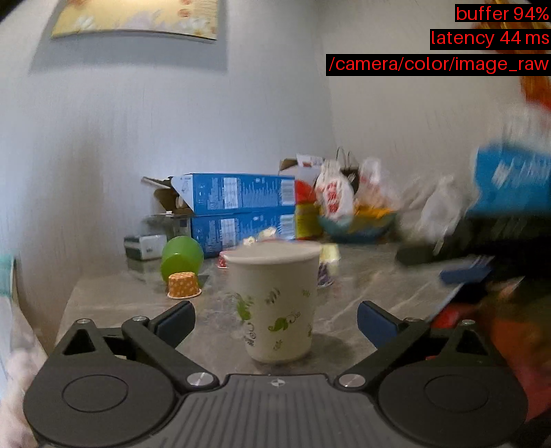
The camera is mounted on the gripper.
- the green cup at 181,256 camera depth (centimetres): 36.1
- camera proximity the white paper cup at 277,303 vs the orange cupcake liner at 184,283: white paper cup
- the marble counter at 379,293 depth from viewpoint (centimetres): 30.2
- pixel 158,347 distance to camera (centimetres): 7.3
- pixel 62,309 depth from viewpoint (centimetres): 57.9
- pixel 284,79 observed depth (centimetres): 102.8
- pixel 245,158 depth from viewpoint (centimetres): 95.2
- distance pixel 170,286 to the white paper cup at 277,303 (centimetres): 22.3
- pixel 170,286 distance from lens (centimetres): 32.9
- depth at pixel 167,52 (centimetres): 70.4
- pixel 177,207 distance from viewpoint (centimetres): 76.7
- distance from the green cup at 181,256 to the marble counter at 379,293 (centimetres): 27.9
